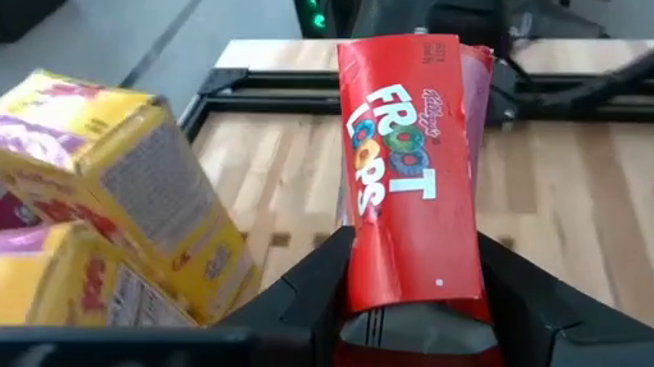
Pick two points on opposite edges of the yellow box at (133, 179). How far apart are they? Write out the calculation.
Real span ≈ 12.9 cm
Edge pixels: (4, 94), (251, 258)
Span in pixels = √((251 − 4)² + (258 − 94)²) = 296 px
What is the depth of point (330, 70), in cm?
62.1
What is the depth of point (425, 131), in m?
0.087
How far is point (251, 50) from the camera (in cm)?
68.5
